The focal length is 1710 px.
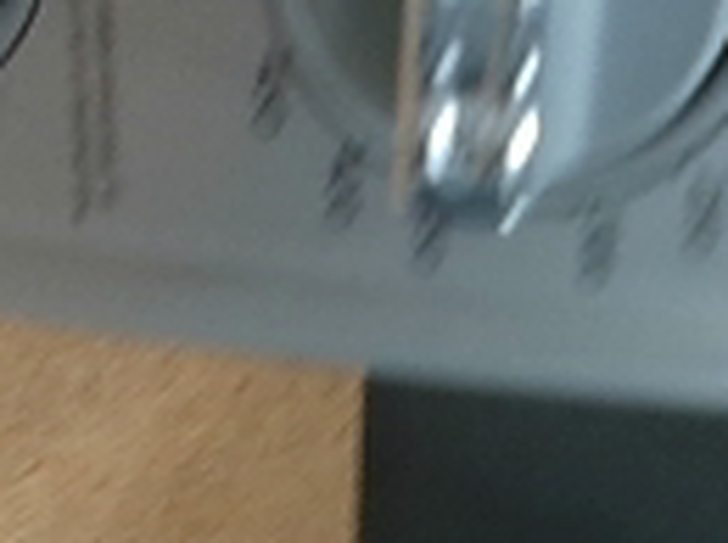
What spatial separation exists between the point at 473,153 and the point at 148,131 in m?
0.037

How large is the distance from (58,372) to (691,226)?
0.290m

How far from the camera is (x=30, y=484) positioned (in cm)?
41.1

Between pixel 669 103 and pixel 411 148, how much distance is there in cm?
2.2

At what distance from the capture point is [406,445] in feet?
1.903

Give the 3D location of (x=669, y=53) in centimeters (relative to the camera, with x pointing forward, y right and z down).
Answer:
(13.0, 2.3, -1.7)

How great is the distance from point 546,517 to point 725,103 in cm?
44.0

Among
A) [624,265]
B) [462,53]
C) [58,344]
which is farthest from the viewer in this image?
[58,344]

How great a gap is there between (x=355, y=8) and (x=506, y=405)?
0.428 meters

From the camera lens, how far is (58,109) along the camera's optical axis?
0.497ft

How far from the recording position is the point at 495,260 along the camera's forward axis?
0.474 feet

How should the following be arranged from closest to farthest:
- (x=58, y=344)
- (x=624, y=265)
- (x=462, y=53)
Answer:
(x=462, y=53)
(x=624, y=265)
(x=58, y=344)

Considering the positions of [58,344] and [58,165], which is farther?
[58,344]

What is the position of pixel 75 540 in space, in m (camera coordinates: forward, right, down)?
(0.433, -0.070, 0.066)

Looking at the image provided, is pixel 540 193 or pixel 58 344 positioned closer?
pixel 540 193

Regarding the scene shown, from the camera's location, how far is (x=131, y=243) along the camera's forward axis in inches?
6.06

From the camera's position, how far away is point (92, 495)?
435mm

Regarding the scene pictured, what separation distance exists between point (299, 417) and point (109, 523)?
10.4cm

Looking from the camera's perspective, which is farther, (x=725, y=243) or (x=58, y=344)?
(x=58, y=344)

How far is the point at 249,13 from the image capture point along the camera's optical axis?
0.143m

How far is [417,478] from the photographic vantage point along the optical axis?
0.583 m

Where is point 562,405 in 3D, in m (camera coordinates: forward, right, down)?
(0.546, 0.063, 0.043)

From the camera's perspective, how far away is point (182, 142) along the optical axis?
0.149 metres
